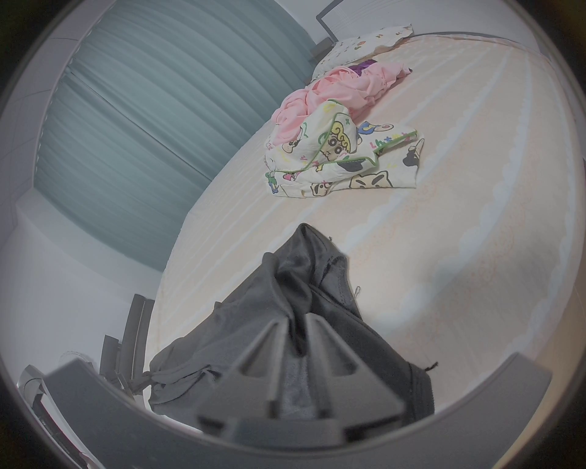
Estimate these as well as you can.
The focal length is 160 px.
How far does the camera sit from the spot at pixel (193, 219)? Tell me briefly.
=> Roughly 32.4 inches from the viewpoint.
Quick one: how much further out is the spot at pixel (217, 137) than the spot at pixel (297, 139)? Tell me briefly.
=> Looks like 40.5 inches.
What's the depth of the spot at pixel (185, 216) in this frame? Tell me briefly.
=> Estimated at 62.1 inches.
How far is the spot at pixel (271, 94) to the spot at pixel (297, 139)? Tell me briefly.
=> Looks like 58.6 inches.
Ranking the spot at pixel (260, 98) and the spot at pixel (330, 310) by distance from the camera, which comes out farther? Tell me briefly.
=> The spot at pixel (260, 98) is farther.
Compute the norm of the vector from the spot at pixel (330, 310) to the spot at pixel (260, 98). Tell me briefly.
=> The distance is about 66.0 inches.
